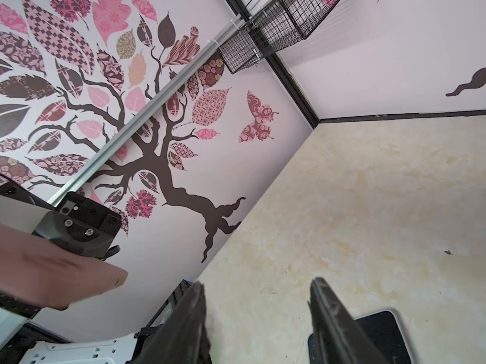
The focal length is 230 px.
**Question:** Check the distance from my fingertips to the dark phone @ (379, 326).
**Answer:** Something like 35cm.

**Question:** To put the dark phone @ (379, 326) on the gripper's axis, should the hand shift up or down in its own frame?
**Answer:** It's down.

